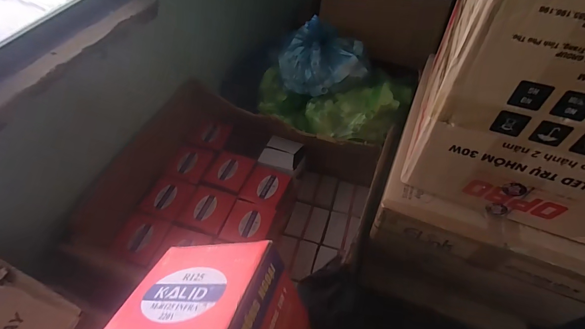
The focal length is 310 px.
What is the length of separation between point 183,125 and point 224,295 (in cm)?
79.8

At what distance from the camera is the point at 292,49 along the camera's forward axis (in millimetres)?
898

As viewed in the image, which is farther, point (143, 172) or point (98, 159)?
point (143, 172)

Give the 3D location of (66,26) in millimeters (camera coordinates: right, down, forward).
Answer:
(-507, -312, 716)

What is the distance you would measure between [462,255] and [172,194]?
73.4cm

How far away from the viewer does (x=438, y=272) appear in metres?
0.620

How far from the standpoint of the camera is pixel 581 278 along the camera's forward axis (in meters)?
0.466

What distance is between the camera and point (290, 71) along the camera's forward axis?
90.7cm

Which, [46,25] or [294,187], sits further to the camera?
[294,187]

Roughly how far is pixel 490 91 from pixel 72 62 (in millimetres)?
748

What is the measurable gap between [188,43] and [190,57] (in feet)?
0.131

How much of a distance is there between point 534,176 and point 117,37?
847mm

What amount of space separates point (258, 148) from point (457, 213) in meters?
0.674

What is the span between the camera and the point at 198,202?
0.885m

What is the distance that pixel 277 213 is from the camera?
897 mm

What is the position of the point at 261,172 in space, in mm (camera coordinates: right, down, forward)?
(-92, 23, 944)

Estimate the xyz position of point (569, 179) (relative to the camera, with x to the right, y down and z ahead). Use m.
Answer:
(0.380, 0.020, 0.421)

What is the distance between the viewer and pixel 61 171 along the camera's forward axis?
2.211ft

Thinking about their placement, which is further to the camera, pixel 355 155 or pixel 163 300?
pixel 355 155

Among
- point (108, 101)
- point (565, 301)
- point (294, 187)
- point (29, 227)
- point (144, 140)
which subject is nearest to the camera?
point (565, 301)

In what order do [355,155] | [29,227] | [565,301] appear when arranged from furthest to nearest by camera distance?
[355,155] → [29,227] → [565,301]

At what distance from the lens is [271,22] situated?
104.9 centimetres

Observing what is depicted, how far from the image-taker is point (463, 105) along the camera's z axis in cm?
40.5
